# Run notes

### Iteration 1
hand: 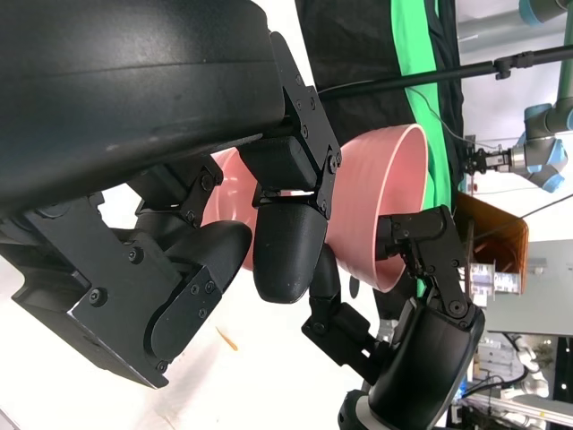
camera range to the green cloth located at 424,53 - 79.1 cm.
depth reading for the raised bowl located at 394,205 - 32.7 cm.
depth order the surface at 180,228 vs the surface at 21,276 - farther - The surface at 21,276.
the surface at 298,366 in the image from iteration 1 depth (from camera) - 48.5 cm.

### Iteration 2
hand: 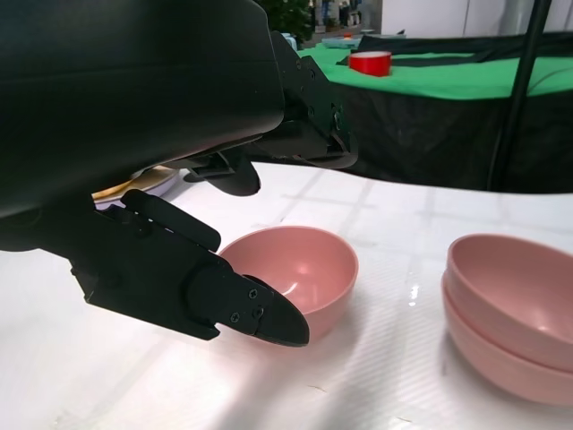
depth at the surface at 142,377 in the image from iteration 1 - 9.0 cm.

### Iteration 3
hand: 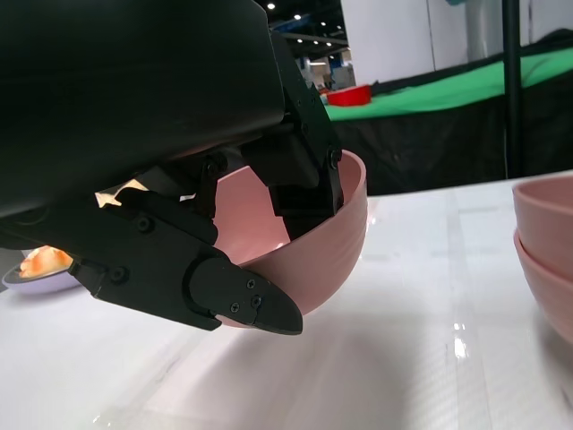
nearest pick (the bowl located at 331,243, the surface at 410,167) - The bowl located at 331,243.
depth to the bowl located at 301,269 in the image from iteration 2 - 32.4 cm.
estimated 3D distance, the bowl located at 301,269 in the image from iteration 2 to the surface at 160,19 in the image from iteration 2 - 27.7 cm.
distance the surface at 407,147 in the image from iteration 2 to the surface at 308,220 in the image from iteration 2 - 43.4 cm.
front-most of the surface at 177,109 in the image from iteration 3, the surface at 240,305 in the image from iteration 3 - The surface at 177,109 in the image from iteration 3.
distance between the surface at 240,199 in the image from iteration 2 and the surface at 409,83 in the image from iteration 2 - 45.4 cm.
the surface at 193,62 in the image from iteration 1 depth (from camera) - 7.2 cm.
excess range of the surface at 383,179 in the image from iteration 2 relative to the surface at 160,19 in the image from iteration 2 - 76.0 cm.
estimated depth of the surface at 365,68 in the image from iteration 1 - 76.6 cm.
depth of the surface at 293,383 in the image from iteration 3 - 17.7 cm.
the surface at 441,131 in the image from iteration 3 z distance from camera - 65.9 cm.
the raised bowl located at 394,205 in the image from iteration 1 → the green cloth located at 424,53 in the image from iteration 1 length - 61.9 cm.
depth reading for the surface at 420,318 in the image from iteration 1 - 21.0 cm.
